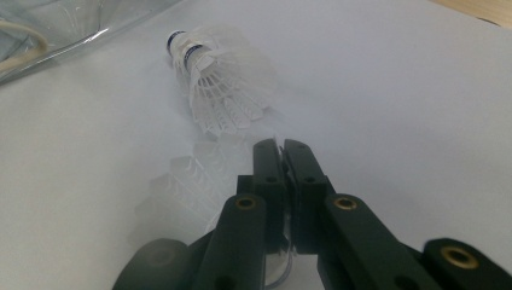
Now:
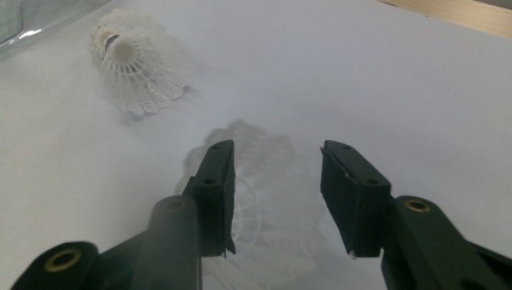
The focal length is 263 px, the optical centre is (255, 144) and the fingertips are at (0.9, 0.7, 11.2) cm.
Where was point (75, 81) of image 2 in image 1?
[148, 88]
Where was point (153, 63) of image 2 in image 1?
[232, 77]
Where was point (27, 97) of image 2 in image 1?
[100, 101]
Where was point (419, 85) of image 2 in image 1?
out of view
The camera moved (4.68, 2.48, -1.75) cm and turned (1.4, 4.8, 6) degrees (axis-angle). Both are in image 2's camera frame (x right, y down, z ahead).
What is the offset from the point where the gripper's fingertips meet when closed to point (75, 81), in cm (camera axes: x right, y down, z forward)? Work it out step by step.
Match in image 1: (148, 88)
Lens distortion: small
With the camera's turn undone = (148, 88) rotated by (-1.4, -4.8, -6) degrees = (117, 106)
Shift in x = 117 - 75 = 42 px
Pixels from centre = 117 - 255 = -138 px
Depth = (focal length × move right - pixels from centre × move ahead) / shift = (263 × 4.68 - (-138) × (-1.75)) / 42 = (1230.84 - 241.5) / 42 = 989.34 / 42 = 23.6 cm
Right of the camera ≈ -16.4 cm
Down from the camera ≈ -5.7 cm
From the fingertips = (right, down, depth) - fingertips = (-16.4, -5.7, 23.6) - (0.9, 0.7, 11.2) = (-17.3, -6.4, 12.4) cm
Between the fingers? no
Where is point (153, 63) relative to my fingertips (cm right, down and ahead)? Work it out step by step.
Match in image 1: (232, 77)
Lens distortion: small
With the camera's turn undone = (232, 77) rotated by (-1.4, -4.8, -6) degrees = (203, 87)
Shift in x = 203 - 153 = 50 px
Pixels from centre = 203 - 255 = -52 px
Depth = (focal length × move right - pixels from centre × move ahead) / shift = (263 × 4.68 - (-52) × (-1.75)) / 50 = (1230.84 - 91) / 50 = 1139.84 / 50 = 22.8 cm
Right of the camera = (x - centre x) × depth / focal length = (153 - 255) × 22.8 / 263 = -8.8 cm
Down from the camera = (y - centre y) × depth / focal length = (63 - 144) × 22.8 / 263 = -7.0 cm
From the fingertips = (right, down, depth) - fingertips = (-8.8, -7.0, 22.8) - (0.9, 0.7, 11.2) = (-9.7, -7.7, 11.6) cm
Between the fingers? no
